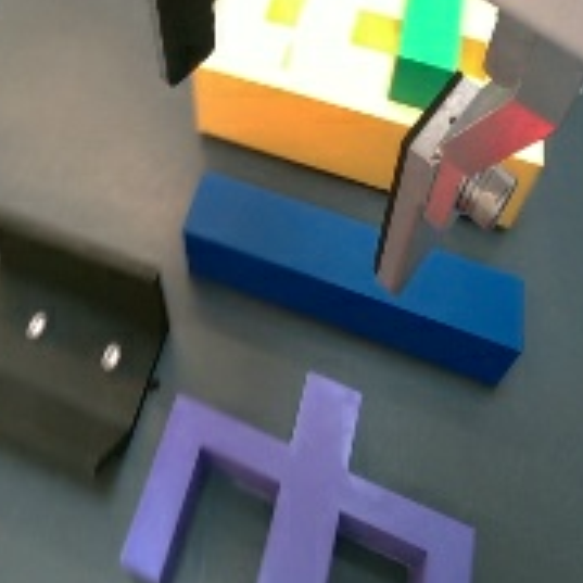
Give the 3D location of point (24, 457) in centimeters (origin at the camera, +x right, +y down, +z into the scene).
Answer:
(-15.0, 7.0, 27.8)

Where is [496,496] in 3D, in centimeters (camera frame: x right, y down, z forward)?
(11.2, 8.4, 29.2)

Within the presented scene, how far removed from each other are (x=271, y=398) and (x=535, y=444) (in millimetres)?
153

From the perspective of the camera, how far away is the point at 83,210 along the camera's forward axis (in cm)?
34.7

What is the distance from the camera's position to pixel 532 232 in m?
0.366

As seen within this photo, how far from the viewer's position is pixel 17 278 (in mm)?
315

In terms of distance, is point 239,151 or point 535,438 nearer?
point 535,438

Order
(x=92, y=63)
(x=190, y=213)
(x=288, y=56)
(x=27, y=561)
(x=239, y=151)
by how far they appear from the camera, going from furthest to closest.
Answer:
(x=92, y=63)
(x=239, y=151)
(x=288, y=56)
(x=190, y=213)
(x=27, y=561)

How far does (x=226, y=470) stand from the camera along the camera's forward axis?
0.275 meters

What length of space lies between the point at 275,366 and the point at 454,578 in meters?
0.126

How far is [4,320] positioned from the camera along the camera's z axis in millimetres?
303

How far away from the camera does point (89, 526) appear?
0.268m

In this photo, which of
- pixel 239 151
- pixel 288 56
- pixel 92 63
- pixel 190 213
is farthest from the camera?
pixel 92 63

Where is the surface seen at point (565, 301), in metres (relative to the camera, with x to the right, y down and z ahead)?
(0.179, 0.004, 0.346)

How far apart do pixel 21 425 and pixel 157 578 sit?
9.1cm

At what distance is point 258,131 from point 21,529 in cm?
23.9

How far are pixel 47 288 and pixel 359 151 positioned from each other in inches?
8.56

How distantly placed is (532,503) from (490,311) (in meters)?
0.082

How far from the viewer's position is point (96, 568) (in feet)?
0.854

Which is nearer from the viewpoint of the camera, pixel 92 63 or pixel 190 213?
pixel 190 213

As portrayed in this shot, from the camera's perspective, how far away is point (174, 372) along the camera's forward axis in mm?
306

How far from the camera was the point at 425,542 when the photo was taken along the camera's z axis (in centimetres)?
25.0

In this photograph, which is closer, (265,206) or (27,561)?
(27,561)
